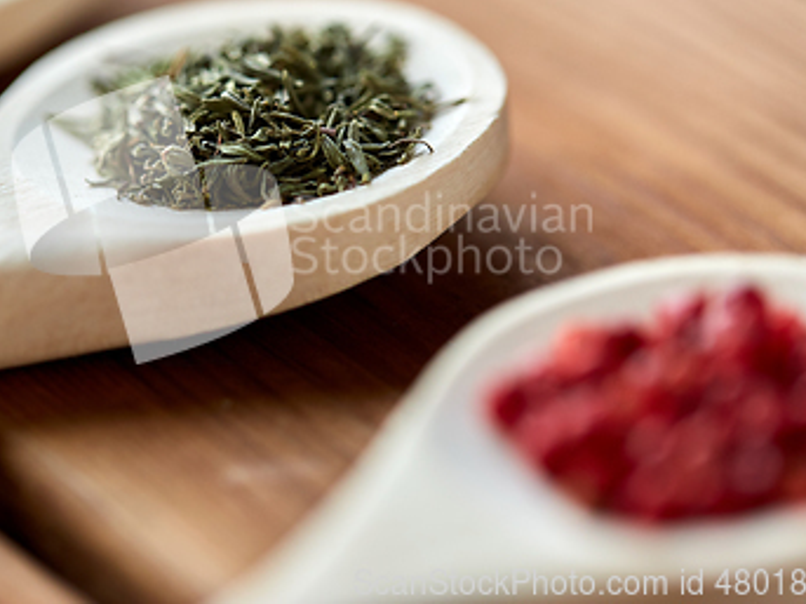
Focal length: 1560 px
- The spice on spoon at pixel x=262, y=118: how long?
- 3.8 cm
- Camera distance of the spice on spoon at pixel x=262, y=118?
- 17.4 cm
